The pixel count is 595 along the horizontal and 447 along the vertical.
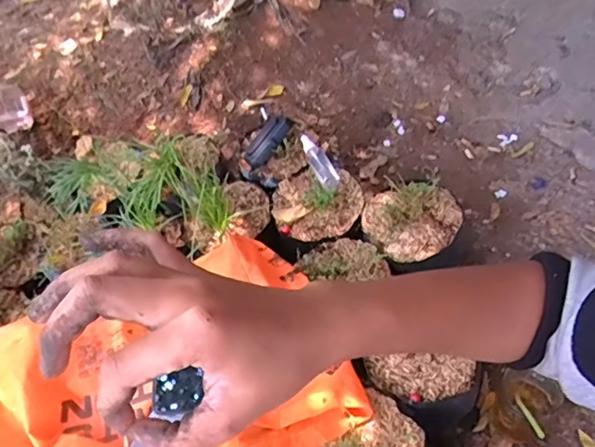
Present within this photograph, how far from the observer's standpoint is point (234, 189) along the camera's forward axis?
921mm

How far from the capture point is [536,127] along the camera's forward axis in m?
1.11

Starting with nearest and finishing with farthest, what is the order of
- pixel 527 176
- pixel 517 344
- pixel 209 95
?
pixel 517 344 → pixel 527 176 → pixel 209 95

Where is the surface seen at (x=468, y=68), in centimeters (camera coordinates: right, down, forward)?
(41.2, -37.4, 125.9)

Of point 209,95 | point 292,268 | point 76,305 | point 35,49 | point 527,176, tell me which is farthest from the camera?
point 35,49

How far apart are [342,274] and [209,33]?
0.80 metres

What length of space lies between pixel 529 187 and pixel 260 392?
0.92m

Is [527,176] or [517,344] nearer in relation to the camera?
[517,344]

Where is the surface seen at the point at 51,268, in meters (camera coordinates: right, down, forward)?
(-0.435, 0.080, 0.923)

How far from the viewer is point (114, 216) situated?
3.057 feet

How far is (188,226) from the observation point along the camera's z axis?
0.90m

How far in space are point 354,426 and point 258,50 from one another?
0.95 m

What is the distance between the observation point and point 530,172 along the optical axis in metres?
1.03

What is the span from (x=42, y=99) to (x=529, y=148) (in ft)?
3.74

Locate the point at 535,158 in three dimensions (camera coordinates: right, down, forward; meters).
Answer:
(0.476, -0.130, 1.043)

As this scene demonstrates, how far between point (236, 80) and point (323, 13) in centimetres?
34.5

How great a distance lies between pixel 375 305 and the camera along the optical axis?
0.28m

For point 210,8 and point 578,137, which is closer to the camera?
point 578,137

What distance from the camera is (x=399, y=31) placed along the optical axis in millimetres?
1369

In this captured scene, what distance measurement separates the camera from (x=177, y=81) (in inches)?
48.57

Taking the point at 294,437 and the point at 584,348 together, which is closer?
the point at 584,348

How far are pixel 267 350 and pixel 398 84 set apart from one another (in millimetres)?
1092

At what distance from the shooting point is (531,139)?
41.79 inches
